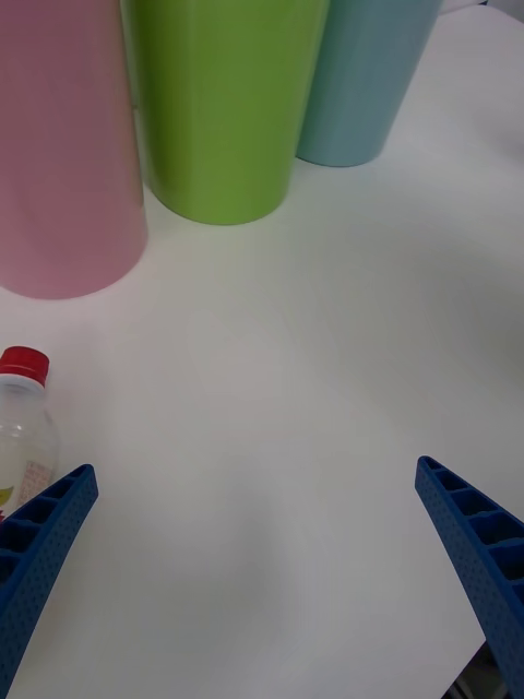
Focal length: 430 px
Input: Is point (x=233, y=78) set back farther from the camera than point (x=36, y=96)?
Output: Yep
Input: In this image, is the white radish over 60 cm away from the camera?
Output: This image doesn't seem to have a white radish in it.
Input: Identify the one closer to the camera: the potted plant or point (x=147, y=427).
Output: No potted plant in view, so I can't say.
